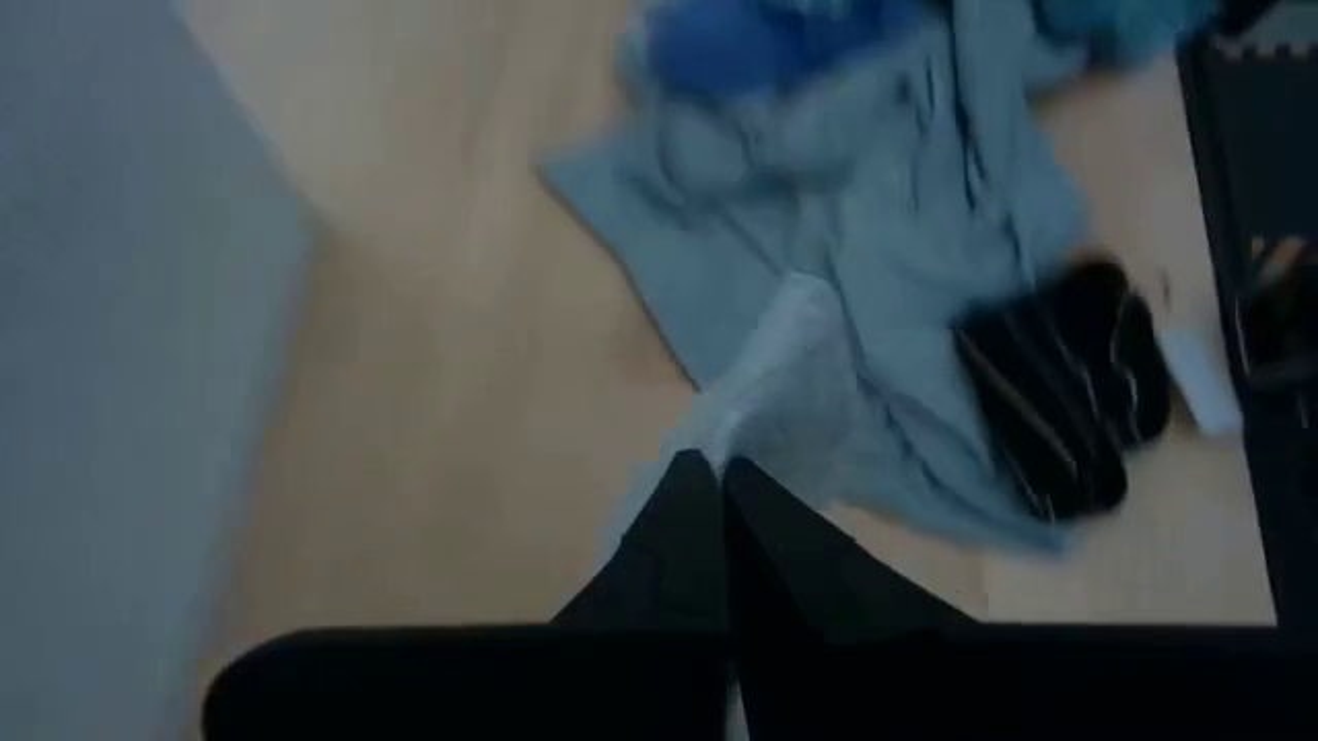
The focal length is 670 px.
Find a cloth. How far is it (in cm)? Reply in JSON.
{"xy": [1059, 350], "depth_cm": 29.1}
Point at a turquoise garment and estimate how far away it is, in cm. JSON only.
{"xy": [876, 184], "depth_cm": 31.7}
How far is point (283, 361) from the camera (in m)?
0.321
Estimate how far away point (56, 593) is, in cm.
20.7
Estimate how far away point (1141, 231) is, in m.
0.336
